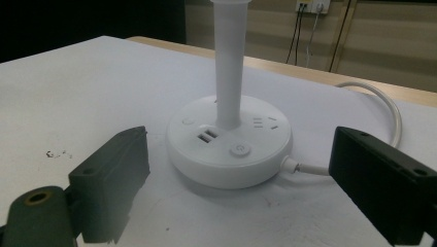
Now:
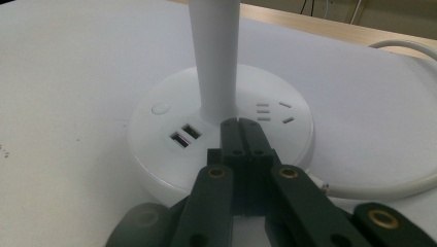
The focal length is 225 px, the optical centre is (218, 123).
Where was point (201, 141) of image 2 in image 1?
[218, 139]
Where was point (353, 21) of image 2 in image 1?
[332, 68]
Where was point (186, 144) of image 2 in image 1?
[208, 141]
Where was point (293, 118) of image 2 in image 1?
[277, 126]
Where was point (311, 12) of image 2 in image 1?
[295, 62]
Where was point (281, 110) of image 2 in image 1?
[270, 122]
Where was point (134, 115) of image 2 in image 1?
[171, 125]
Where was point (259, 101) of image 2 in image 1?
[254, 116]
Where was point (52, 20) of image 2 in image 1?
[86, 64]
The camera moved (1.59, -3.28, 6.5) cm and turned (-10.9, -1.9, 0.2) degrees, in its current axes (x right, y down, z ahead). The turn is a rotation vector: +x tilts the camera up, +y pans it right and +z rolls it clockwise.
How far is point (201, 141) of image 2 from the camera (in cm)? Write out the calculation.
Same point in image 1: (218, 139)
Lens distortion: small
With the camera's turn undone = (218, 139) rotated by (10.9, 1.9, -0.2) degrees = (225, 96)
Shift in y = 96 - 141 = -45 px
Pixels from centre = 96 - 123 = -27 px
Depth = (focal length · move down - pixels from centre · move ahead) / shift = (225 · (-3.28) - (-27) · 6.5) / (-45) = (-738 - (-175.5)) / (-45) = -562.5 / (-45) = 12.5 cm
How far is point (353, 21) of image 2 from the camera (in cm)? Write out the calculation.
Same point in image 1: (332, 68)
Lens distortion: small
With the camera's turn undone = (332, 68) rotated by (10.9, 1.9, -0.2) degrees = (350, 18)
Shift in x = 350 - 353 = -3 px, too small to triangulate
Estimated depth ≈ 117.3 cm
